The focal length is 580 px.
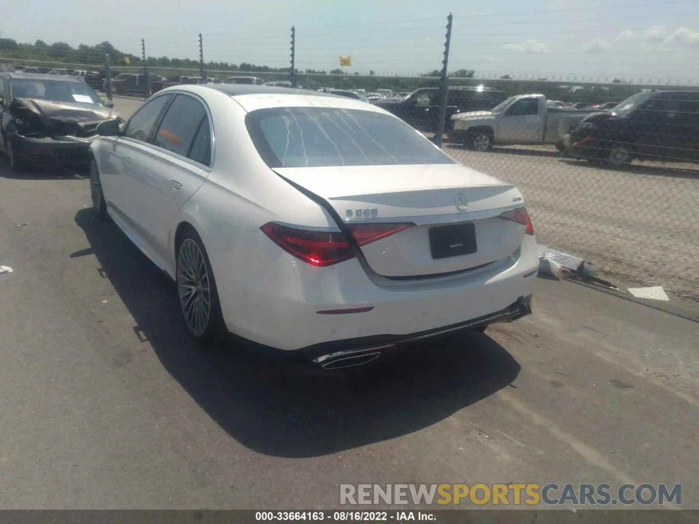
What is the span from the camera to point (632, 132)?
11.2 m

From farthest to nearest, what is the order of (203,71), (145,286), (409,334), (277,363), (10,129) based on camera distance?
(203,71) > (10,129) > (145,286) > (277,363) > (409,334)

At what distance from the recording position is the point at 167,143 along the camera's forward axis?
449 centimetres

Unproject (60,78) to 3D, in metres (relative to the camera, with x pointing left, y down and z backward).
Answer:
(5.25, -3.33, -10.52)

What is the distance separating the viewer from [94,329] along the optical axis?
4070 millimetres

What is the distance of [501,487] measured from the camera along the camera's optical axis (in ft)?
8.83

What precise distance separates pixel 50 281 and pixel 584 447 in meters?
4.30

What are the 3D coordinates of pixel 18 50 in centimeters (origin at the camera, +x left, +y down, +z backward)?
(2059, -1318, -3603)

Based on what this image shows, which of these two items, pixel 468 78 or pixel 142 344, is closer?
pixel 142 344

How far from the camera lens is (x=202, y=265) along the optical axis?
143 inches

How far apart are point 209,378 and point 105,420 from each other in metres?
0.64

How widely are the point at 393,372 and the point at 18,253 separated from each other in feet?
13.3

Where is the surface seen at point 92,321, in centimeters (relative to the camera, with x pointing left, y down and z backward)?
(186, 43, -419)

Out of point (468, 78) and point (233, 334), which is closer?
point (233, 334)

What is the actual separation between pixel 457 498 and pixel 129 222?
388 cm

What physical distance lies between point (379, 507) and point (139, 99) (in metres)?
29.2

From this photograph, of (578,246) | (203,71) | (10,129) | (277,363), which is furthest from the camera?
(203,71)

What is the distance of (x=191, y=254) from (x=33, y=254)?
2.71 metres

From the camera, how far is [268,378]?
351 cm

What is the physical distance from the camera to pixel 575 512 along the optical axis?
259 centimetres

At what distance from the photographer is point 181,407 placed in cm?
319

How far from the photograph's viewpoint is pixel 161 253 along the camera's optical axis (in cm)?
438

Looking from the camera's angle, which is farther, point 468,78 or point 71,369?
point 468,78
